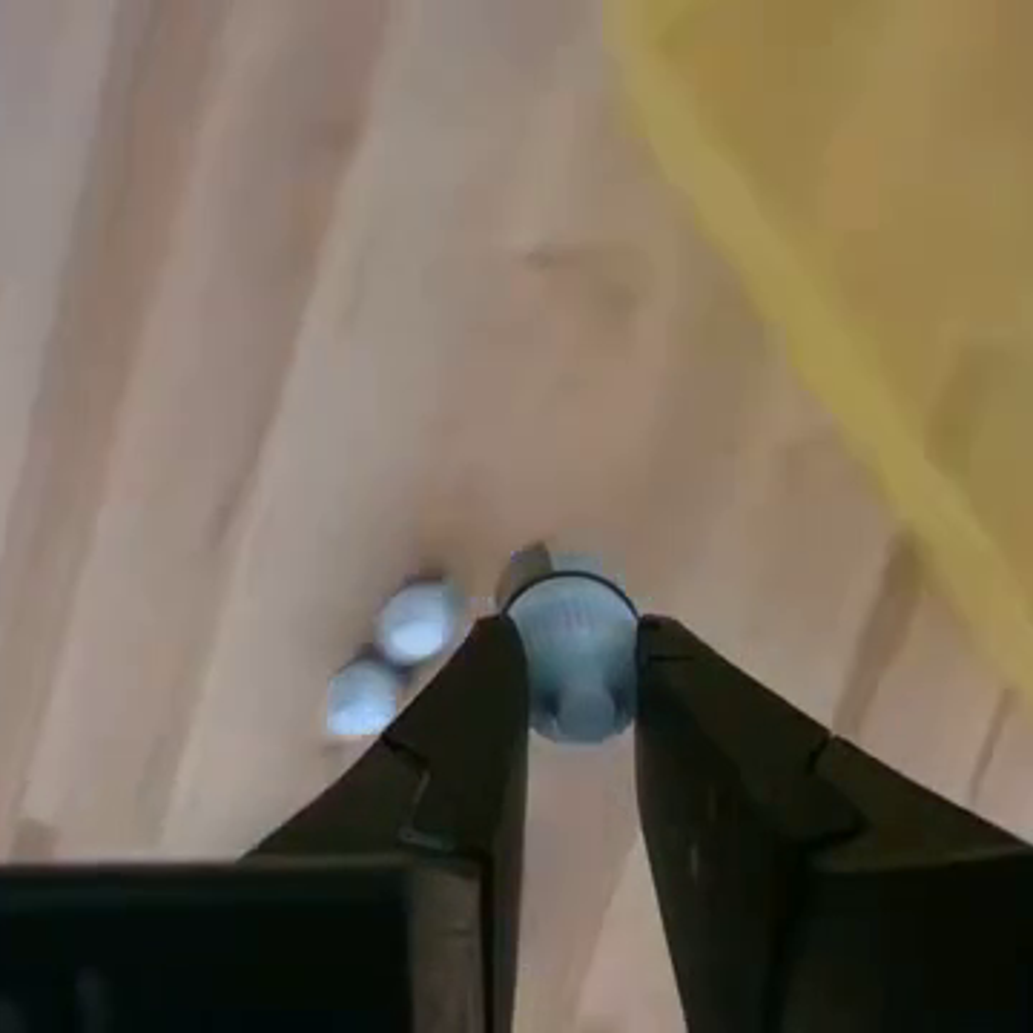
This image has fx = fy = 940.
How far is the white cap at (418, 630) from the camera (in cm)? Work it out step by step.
Physical size ~ 2.0 cm
Endpoints: (418, 583), (418, 661)
Size in the image = 661 - 583 = 78 px
Depth = focal length * physical size / size in the image = 940 * 2.0 / 78 = 24.1 cm
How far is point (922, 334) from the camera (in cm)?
25.7
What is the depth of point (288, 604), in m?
0.272
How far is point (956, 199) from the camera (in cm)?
25.3
